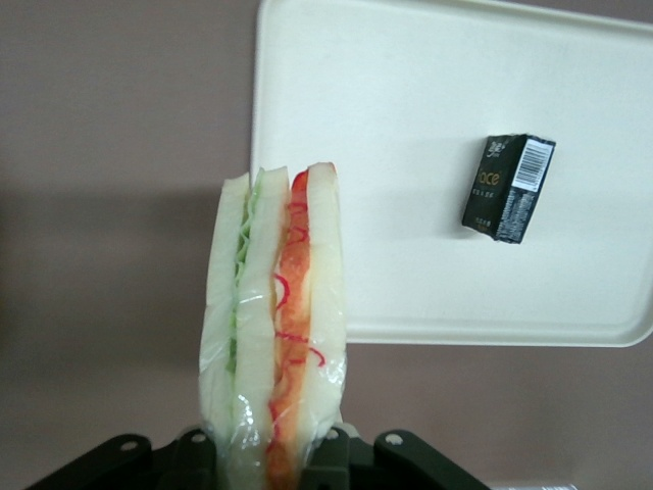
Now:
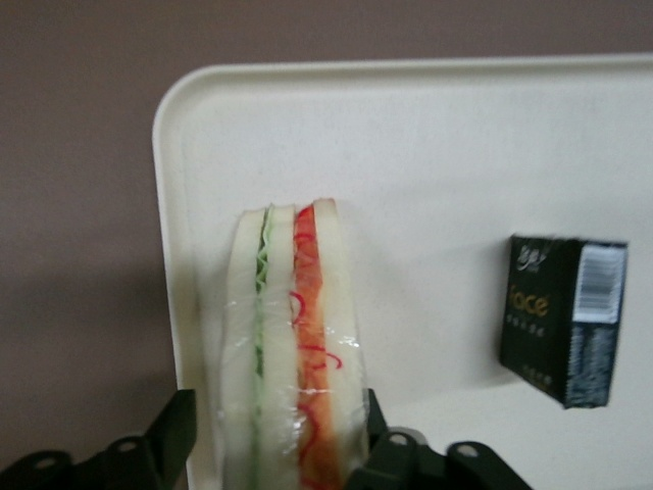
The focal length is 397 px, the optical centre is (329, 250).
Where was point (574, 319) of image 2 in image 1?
[512, 184]
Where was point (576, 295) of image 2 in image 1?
[517, 170]
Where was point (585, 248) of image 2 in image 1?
[528, 140]
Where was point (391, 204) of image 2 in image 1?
[411, 98]
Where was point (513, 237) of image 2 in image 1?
[489, 136]
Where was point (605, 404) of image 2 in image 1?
[519, 241]
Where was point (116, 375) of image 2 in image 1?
[206, 185]
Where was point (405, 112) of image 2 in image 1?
[434, 31]
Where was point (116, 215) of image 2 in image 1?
[220, 71]
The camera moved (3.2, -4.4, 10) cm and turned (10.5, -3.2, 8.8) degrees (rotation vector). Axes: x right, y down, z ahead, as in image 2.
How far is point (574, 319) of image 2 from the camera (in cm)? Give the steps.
In image 1: (512, 184)
Lens distortion: small
Without the rotation = (512, 184) rotated by (-10.5, 3.2, -8.8) degrees = (529, 227)
Parallax in y = 227 − 319 = -92 px
Pixels from centre = 227 − 250 = -23 px
Depth = (focal length × move down − pixels from centre × move ahead) / parallax = (397 × (-4.4) − (-23) × 10) / (-92) = (-1746.8 − (-230)) / (-92) = -1516.8 / (-92) = 16.5 cm
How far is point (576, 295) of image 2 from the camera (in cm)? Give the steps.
In image 1: (517, 170)
Lens distortion: small
Without the rotation = (517, 170) rotated by (-10.5, 3.2, -8.8) degrees = (530, 213)
Parallax in y = 213 − 295 = -82 px
Pixels from centre = 213 − 250 = -37 px
Depth = (focal length × move down − pixels from centre × move ahead) / parallax = (397 × (-4.4) − (-37) × 10) / (-82) = (-1746.8 − (-370)) / (-82) = -1376.8 / (-82) = 16.8 cm
